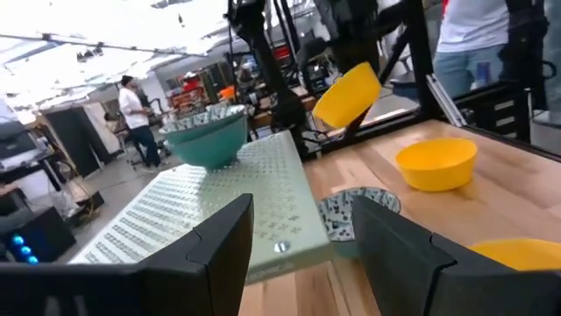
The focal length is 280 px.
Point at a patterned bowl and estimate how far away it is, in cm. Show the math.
Pixel: (181, 131)
Edges: (164, 136), (244, 110)
Apparent size = √((244 − 164)² + (136 − 110)²) = 84 px
Real size ≈ 10.8 cm
Distance = focal length × real size ÷ apparent size = 280 × 10.8 ÷ 84 = 36.0 cm
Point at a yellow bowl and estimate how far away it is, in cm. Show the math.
Pixel: (431, 174)
Edges: (398, 164), (473, 164)
Apparent size = 473 − 398 = 75 px
Real size ≈ 11.5 cm
Distance = focal length × real size ÷ apparent size = 280 × 11.5 ÷ 75 = 42.9 cm
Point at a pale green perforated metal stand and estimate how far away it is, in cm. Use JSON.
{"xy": [189, 191], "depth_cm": 34.0}
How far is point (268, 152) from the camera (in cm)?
39.4
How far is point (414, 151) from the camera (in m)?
0.515
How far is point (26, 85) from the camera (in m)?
4.131
